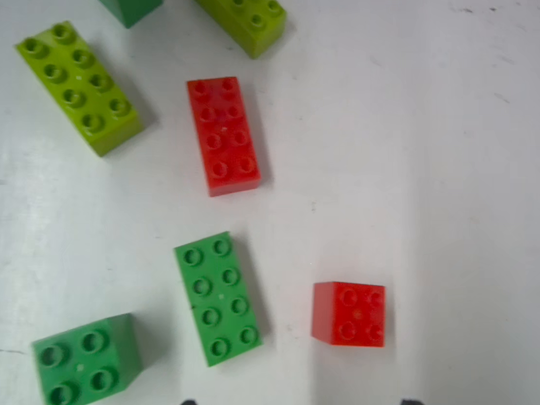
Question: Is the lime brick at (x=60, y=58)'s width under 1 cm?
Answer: no

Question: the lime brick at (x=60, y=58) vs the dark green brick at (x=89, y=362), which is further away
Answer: the lime brick

